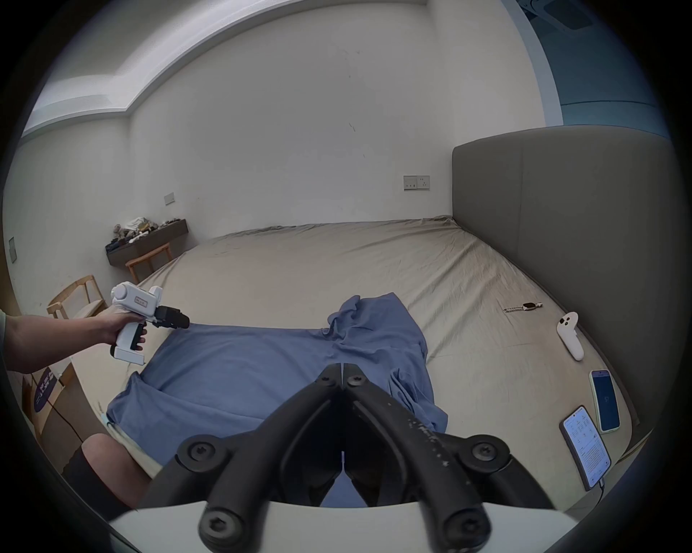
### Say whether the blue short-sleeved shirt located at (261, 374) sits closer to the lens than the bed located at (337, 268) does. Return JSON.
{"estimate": true}

